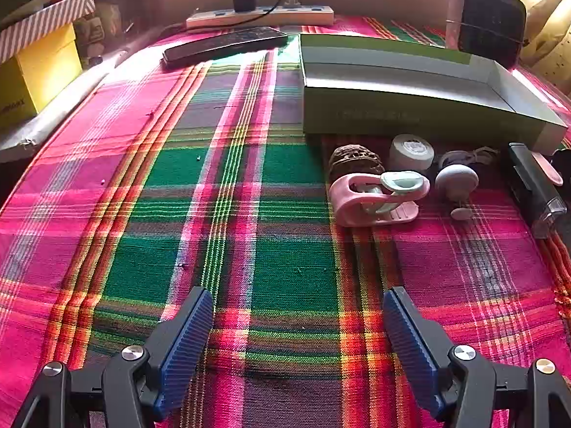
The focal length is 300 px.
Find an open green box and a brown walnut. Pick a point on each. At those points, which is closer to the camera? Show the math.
Open green box: at (414, 99), depth: about 17.5 cm
Brown walnut: at (354, 159), depth: about 15.0 cm
Depths: 15.0 < 17.5
Closer: brown walnut
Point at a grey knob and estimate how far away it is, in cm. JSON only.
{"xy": [455, 179], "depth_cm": 14.9}
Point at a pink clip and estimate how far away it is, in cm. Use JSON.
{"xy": [372, 196], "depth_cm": 13.5}
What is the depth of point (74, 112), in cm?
25.1
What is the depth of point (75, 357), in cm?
9.9
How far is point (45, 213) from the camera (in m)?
0.16
